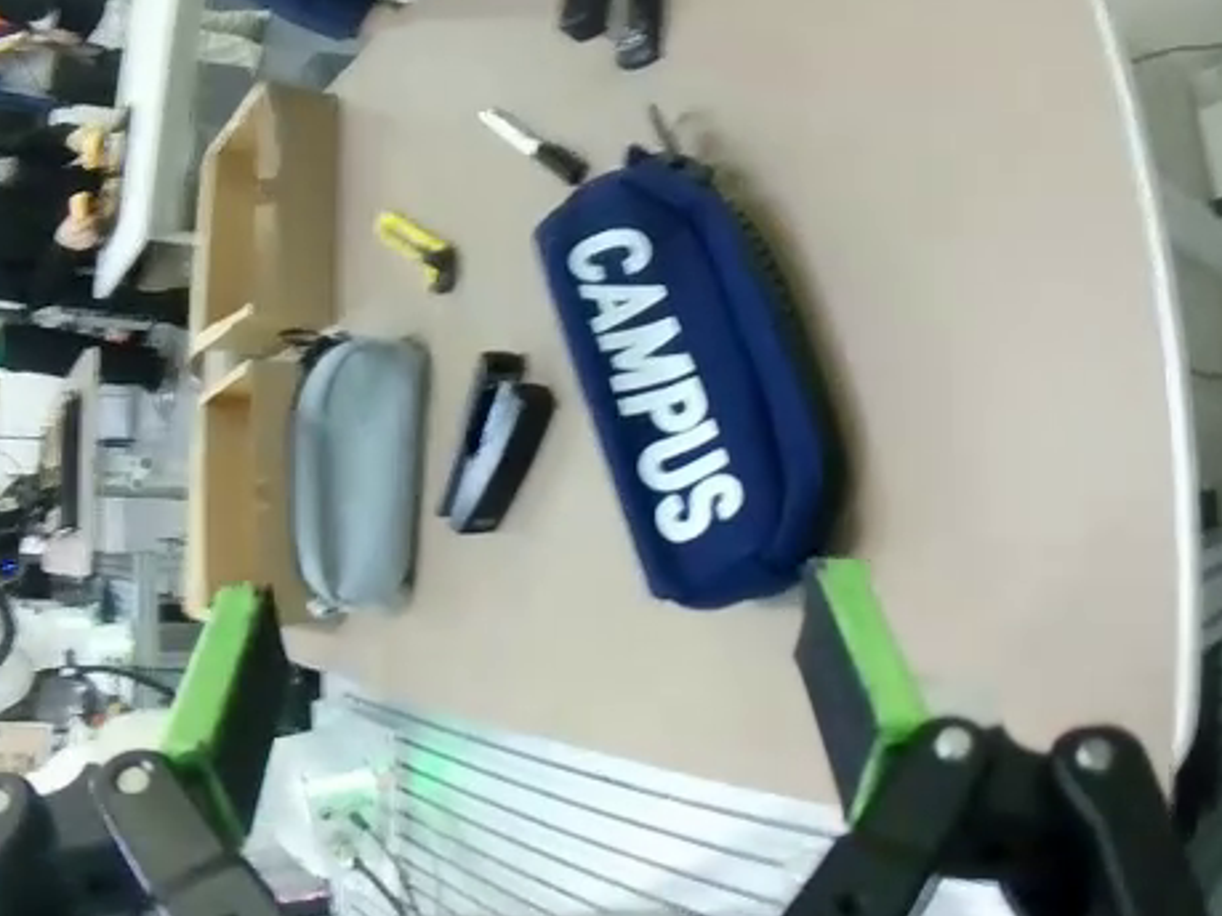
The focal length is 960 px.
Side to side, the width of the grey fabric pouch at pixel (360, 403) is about ninety-six millimetres.
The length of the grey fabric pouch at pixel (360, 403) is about two hundred four millimetres.
